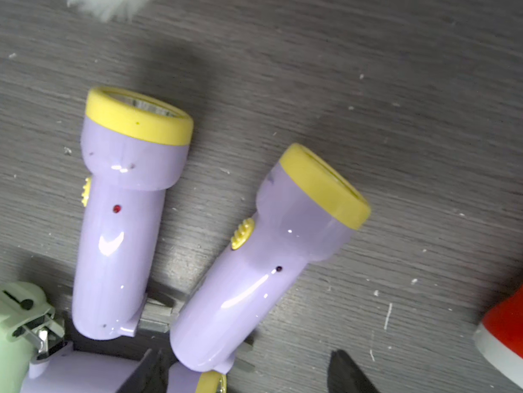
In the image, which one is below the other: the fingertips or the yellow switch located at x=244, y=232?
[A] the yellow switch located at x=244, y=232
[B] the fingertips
[B] the fingertips
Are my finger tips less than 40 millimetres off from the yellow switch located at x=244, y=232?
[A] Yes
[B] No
[B] No
